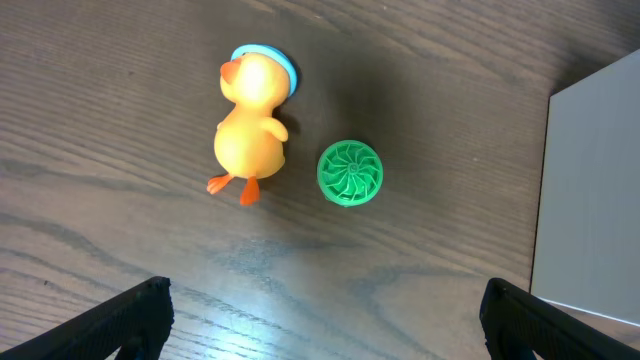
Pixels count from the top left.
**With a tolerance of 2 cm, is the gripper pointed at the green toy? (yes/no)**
no

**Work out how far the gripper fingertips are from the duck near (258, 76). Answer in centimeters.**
18.4 cm

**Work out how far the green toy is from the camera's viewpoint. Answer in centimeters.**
24.9 cm

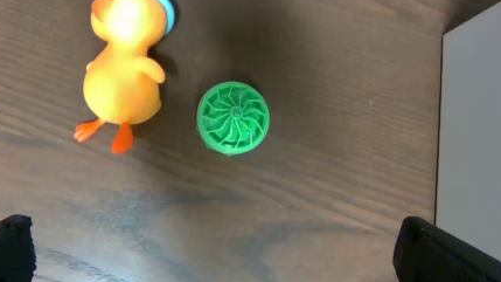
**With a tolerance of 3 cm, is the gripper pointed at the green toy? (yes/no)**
no

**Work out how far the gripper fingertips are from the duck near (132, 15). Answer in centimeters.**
19.2 cm

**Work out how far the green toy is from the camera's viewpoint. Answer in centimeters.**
26.5 cm

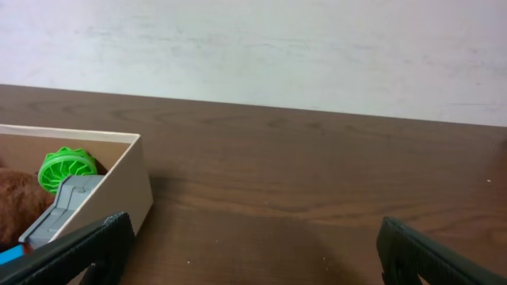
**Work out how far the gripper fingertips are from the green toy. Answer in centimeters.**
25.2 cm

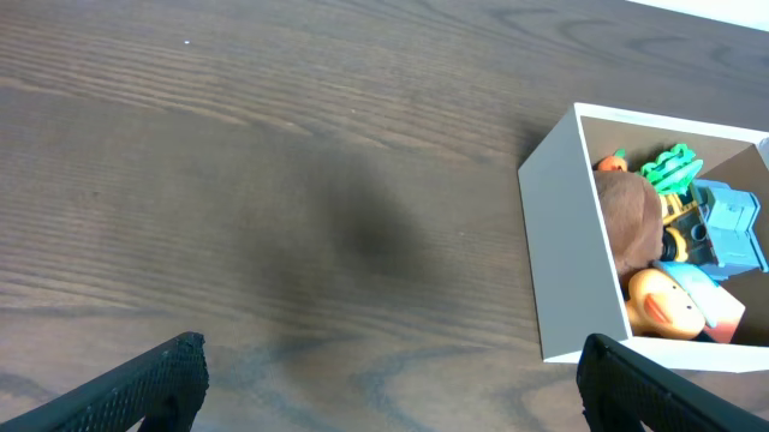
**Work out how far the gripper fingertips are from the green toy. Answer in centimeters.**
34.4 cm

